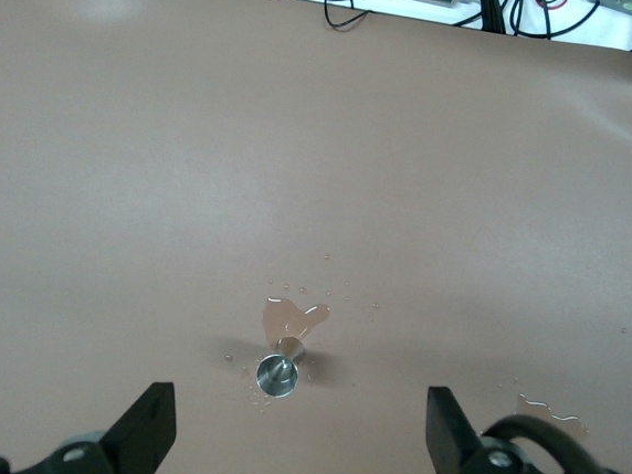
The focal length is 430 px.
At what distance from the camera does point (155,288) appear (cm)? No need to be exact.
Point (155,288) sits about 61cm away.
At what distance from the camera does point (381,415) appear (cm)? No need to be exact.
Point (381,415) sits about 59cm away.
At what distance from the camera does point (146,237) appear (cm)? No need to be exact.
Point (146,237) sits about 61cm away.
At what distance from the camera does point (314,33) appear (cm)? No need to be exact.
Point (314,33) sits about 61cm away.
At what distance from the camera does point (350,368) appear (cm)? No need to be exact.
Point (350,368) sits about 59cm away.
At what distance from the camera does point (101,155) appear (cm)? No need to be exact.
Point (101,155) sits about 62cm away.
